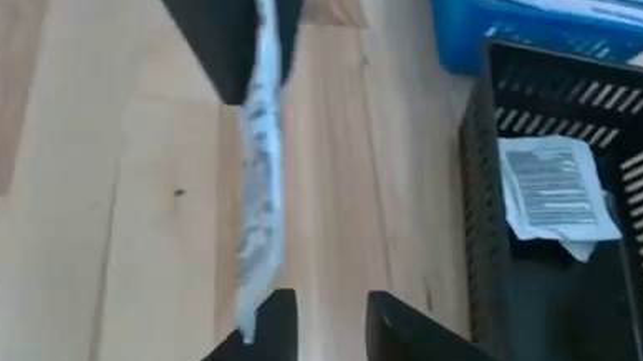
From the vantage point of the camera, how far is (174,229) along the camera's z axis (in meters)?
0.222

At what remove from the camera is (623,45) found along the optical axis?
10.89 inches

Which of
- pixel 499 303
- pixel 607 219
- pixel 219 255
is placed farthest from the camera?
pixel 607 219

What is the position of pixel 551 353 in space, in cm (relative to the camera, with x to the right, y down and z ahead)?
(9.8, 7.4, 23.1)

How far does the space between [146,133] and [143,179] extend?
2.4 centimetres

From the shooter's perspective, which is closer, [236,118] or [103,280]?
[103,280]

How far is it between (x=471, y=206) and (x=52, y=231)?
179 mm

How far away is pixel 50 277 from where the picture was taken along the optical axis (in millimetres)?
201

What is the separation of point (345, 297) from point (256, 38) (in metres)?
0.164

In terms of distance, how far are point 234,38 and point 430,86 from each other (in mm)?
231

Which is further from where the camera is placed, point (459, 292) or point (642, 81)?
point (642, 81)

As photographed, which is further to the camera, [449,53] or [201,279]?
[449,53]

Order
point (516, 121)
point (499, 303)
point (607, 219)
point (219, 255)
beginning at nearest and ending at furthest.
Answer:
point (499, 303) → point (219, 255) → point (607, 219) → point (516, 121)

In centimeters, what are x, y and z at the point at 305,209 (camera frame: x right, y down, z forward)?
(-0.7, 1.3, 24.2)

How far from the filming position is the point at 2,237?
0.204 metres

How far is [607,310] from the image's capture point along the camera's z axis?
0.248m

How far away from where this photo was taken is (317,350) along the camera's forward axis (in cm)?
21.0

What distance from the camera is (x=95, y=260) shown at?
208 mm

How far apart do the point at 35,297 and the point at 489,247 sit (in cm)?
17.6

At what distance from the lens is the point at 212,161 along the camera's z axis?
0.798 feet

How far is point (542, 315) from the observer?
0.785ft

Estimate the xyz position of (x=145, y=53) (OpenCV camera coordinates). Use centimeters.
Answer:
(-8.8, -6.3, 26.5)

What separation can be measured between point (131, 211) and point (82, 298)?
1.65 inches
